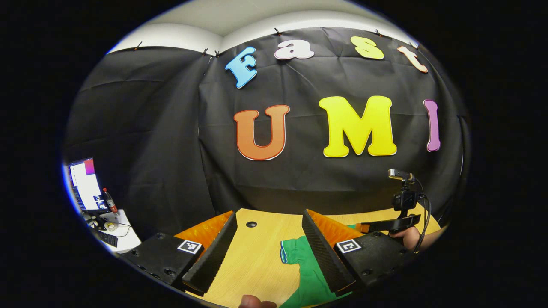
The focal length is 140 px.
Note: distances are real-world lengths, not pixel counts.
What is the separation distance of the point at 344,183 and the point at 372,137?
26.9 centimetres

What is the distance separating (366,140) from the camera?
50.0 centimetres

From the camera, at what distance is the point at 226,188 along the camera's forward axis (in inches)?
30.47

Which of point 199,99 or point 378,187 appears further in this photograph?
point 199,99

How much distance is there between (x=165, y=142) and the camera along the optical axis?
1.982 ft

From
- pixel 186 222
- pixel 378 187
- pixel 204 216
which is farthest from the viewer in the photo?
pixel 204 216

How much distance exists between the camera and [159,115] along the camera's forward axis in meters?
0.566

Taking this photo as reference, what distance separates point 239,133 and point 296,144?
32.4 centimetres

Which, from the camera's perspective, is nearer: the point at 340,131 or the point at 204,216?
the point at 340,131

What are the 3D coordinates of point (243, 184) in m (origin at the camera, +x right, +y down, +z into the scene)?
(-0.161, 0.174, 0.722)

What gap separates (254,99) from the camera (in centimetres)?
72.3

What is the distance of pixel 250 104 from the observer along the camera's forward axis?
732 mm

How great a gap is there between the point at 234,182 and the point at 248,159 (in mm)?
174

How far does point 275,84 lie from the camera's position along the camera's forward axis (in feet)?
2.213

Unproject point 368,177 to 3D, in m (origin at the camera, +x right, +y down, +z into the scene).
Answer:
(0.436, 0.112, 0.508)

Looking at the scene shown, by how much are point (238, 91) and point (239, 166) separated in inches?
21.27

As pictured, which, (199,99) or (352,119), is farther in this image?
(199,99)

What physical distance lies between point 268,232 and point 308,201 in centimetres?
25.3

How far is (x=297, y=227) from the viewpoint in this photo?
1.748 ft

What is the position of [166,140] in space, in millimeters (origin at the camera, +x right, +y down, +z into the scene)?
(-615, -106, 610)

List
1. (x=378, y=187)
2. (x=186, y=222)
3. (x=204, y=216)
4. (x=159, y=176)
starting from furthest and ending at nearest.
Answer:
1. (x=204, y=216)
2. (x=186, y=222)
3. (x=159, y=176)
4. (x=378, y=187)

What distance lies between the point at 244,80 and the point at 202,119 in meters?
0.405

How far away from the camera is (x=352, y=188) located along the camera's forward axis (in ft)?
1.757
